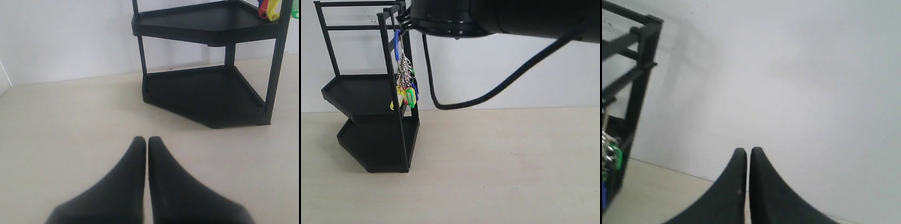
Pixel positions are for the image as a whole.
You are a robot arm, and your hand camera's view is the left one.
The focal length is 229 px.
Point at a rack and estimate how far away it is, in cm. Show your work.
Position in the image: (205, 93)
Edge pixels: (141, 64), (281, 64)
Span in pixels = 281 − 141 = 140 px
Real span ≈ 29.3 cm
Distance = focal length × real span ÷ span in pixels = 229 × 29.3 ÷ 140 = 47.9 cm
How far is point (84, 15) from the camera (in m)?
0.61
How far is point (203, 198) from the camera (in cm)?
6.2
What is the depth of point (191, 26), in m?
0.38
